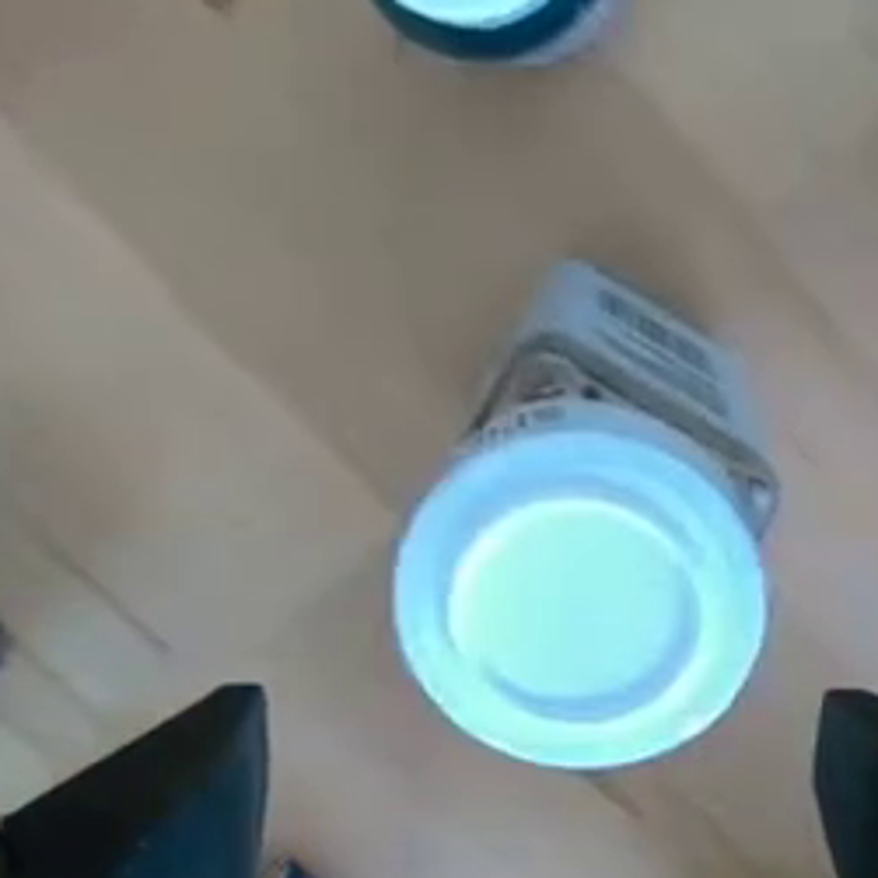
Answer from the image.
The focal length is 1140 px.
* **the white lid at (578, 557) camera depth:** 133 mm
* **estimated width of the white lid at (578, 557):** 44 mm
